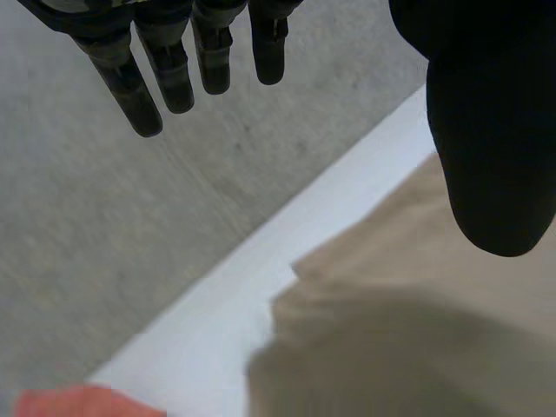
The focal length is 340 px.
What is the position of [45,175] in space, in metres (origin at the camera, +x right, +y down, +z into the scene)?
(-0.367, -0.057, 0.532)

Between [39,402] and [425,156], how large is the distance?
56.4cm

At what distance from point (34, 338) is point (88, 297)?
9.3 centimetres

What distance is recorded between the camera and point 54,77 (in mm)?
538

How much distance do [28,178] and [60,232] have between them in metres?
0.095

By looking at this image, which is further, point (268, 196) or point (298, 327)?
point (268, 196)

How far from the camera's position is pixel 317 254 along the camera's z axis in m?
0.401

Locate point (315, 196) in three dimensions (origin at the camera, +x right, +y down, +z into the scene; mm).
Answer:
(66, -26, 615)

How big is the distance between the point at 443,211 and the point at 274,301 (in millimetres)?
194

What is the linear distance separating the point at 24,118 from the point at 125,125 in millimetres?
143

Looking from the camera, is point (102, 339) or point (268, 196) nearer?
point (102, 339)

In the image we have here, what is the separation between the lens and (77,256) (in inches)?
21.66

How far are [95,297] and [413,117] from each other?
0.650 metres

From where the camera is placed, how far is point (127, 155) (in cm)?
58.1

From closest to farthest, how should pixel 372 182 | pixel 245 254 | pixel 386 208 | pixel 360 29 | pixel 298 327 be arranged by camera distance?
pixel 298 327, pixel 386 208, pixel 372 182, pixel 245 254, pixel 360 29

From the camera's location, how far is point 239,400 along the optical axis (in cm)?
27.0

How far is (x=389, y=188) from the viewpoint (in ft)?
1.419

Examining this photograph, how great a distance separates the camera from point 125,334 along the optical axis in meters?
0.578

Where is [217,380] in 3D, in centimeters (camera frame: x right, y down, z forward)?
(-5.6, 15.6, 31.3)

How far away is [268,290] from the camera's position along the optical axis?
408 millimetres

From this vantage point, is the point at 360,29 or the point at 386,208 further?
the point at 360,29

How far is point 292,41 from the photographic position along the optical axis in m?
0.707

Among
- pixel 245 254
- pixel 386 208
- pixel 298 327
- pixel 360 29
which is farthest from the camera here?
pixel 360 29
